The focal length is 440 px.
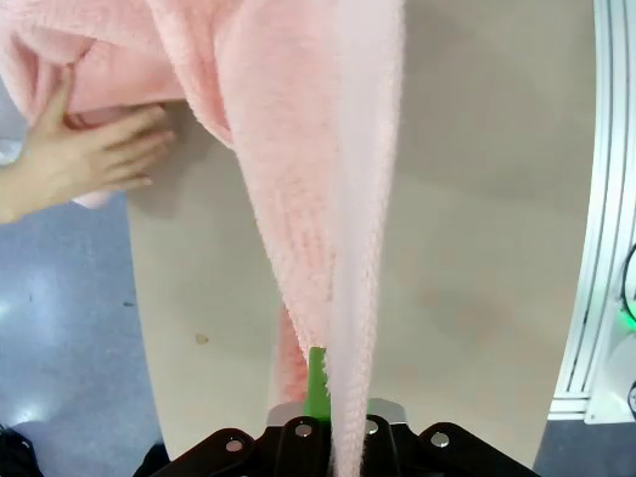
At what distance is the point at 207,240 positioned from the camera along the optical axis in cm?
56.4

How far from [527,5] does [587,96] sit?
0.128m

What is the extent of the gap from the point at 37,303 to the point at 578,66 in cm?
222.1

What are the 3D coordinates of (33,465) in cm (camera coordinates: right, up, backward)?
(-179.9, -138.2, -208.4)

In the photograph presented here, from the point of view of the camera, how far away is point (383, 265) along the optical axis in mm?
528

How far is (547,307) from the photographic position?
1.627 ft

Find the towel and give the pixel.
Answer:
(316, 139)

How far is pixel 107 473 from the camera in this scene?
6.544ft

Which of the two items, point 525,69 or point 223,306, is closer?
point 525,69

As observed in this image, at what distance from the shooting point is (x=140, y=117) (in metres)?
0.449

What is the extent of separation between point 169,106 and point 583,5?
53.0 centimetres

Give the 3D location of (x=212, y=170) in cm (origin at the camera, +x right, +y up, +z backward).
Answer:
(-13.3, 8.5, -54.2)

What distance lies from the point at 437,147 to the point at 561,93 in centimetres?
16.5

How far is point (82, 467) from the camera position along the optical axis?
6.686 ft

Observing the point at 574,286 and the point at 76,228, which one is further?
the point at 76,228

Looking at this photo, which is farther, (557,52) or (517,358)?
(517,358)

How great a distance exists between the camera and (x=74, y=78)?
0.423 metres

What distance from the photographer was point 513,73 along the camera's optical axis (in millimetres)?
445
